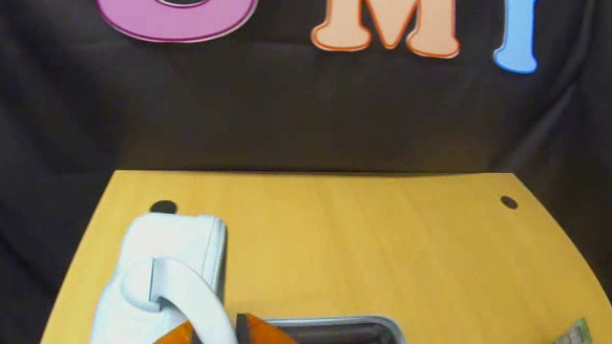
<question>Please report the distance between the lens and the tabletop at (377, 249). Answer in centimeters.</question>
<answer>60.6cm</answer>
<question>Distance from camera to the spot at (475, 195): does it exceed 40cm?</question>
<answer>yep</answer>
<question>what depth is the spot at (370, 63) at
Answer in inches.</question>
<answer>24.2in</answer>
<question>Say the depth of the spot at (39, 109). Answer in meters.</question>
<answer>0.502m</answer>
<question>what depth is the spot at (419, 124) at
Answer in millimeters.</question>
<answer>749mm</answer>
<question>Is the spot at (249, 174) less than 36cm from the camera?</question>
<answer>nope</answer>
